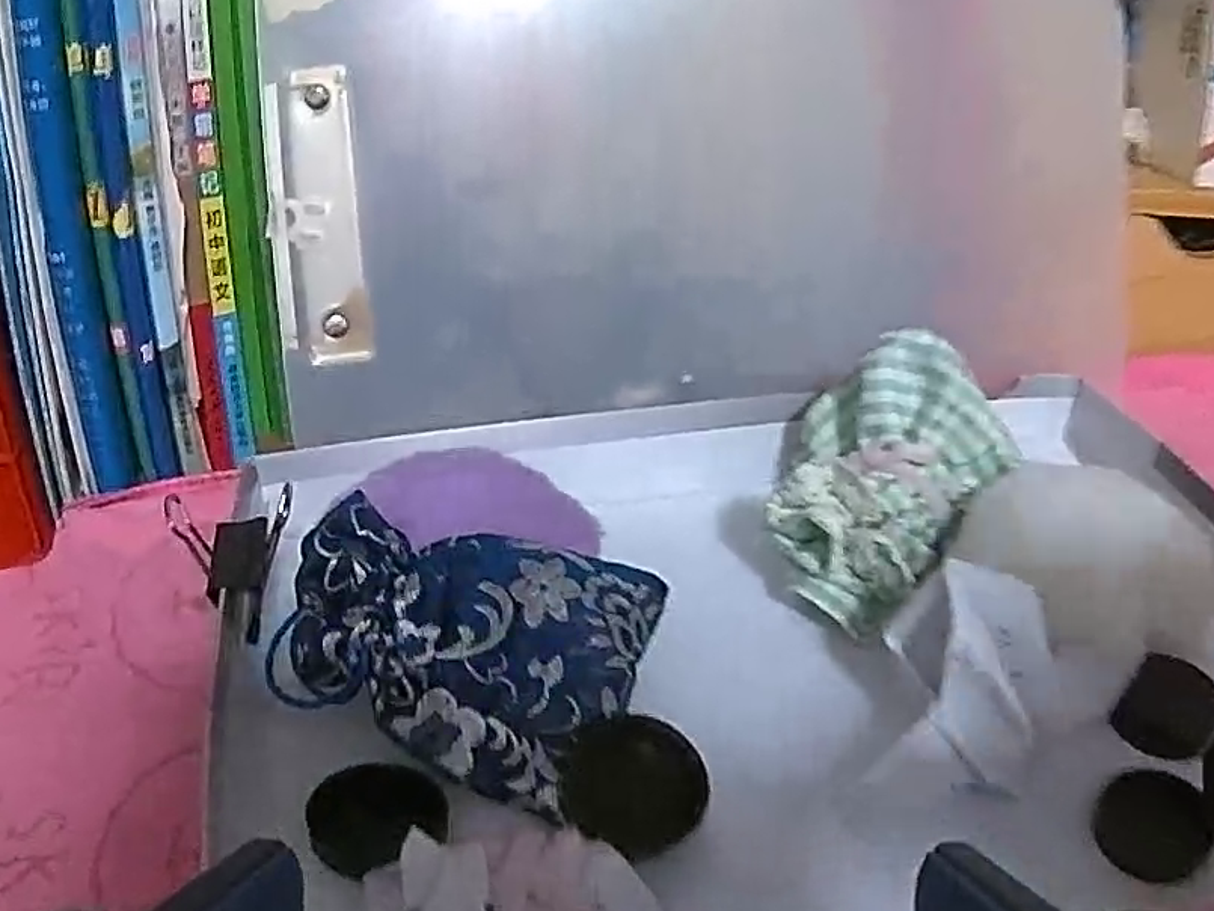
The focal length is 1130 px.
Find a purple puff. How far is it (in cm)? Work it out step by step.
Location: (463, 503)
Opposite edges: (362, 491), (579, 503)
Size in pixels = √((579 - 362)² + (503 - 491)²) = 217 px
True size ≈ 6.4 cm
Depth = focal length · true size / size in pixels = 1130 · 6.4 / 217 = 33.3 cm
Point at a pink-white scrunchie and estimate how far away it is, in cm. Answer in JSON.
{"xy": [508, 910], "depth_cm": 22.6}
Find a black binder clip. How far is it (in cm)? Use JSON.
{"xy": [245, 555], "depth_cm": 29.6}
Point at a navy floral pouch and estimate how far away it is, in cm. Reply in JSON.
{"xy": [486, 661], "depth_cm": 26.9}
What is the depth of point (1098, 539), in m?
0.297
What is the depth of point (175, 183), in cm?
33.5
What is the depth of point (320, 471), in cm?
35.2
